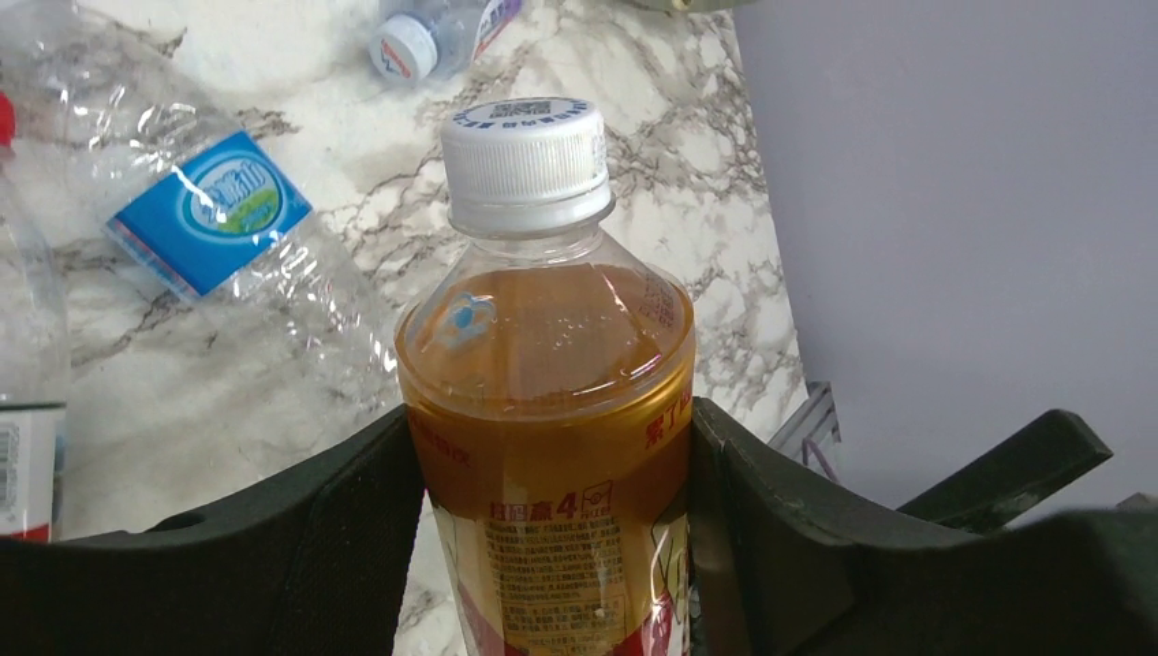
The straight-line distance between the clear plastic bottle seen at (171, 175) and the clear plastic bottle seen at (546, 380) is seven inches.
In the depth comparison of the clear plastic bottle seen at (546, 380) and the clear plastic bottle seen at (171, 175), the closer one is the clear plastic bottle seen at (546, 380).
